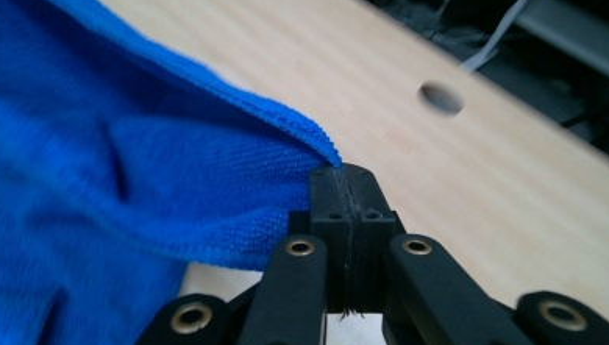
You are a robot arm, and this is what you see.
Find the depth of the spot at pixel (x=153, y=302).
A. 180 millimeters
B. 282 millimeters
C. 442 millimeters
A
In terms of depth, which comes first from the camera: the spot at pixel (x=253, y=164) or the spot at pixel (x=228, y=248)?
A. the spot at pixel (x=253, y=164)
B. the spot at pixel (x=228, y=248)
B
Which one is closer up, the spot at pixel (x=220, y=42) or the spot at pixel (x=503, y=50)?
A. the spot at pixel (x=503, y=50)
B. the spot at pixel (x=220, y=42)
B
Between the spot at pixel (x=503, y=50) and the spot at pixel (x=402, y=52), how far is it?
A. 3213 millimeters
B. 1887 millimeters
B
